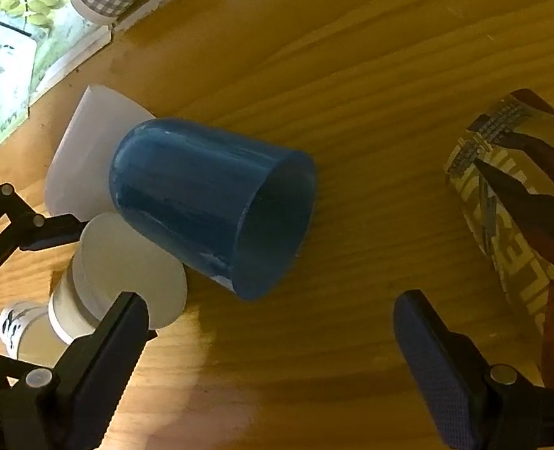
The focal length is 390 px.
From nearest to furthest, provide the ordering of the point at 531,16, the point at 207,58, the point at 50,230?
the point at 531,16 < the point at 50,230 < the point at 207,58

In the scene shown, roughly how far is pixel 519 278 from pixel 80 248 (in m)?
0.200

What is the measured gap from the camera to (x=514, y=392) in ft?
0.224

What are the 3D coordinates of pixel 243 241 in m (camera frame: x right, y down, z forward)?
(-0.014, 0.007, 0.160)

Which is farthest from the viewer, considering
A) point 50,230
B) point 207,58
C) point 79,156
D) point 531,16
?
point 207,58

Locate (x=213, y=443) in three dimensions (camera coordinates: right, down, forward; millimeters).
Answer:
(-40, 140, 217)

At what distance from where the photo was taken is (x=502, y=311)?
0.153m

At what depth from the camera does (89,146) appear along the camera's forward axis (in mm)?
212

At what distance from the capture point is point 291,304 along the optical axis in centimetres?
20.1

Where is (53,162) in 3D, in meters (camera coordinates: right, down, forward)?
(-0.151, -0.040, 0.229)

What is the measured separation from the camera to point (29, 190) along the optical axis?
0.336 meters

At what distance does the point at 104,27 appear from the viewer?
29.5cm

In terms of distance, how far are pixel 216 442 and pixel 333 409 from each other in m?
0.084

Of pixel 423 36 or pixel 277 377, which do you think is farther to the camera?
pixel 277 377

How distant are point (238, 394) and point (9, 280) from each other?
12.02 inches

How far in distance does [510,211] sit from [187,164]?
0.427ft

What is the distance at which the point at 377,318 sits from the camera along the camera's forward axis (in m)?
0.180

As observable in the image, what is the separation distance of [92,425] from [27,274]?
1.077 feet

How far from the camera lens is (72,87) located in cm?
31.5

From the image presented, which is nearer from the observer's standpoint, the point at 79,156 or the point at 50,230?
the point at 50,230

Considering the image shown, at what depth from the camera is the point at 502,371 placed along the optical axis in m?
0.075

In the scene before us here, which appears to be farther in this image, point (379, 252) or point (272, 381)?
point (272, 381)

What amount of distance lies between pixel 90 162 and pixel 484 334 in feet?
0.767
